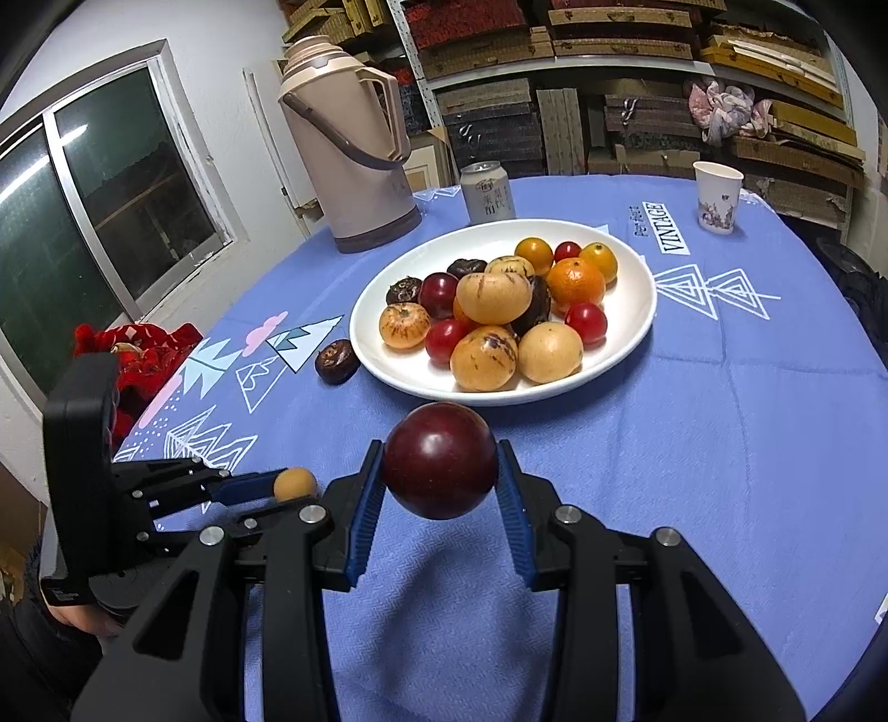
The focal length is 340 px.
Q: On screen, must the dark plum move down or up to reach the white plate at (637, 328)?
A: Up.
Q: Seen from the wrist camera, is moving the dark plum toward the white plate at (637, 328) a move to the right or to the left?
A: Right.
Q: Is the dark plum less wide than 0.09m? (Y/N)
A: Y.
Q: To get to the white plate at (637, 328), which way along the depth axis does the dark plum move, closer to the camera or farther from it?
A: Farther.
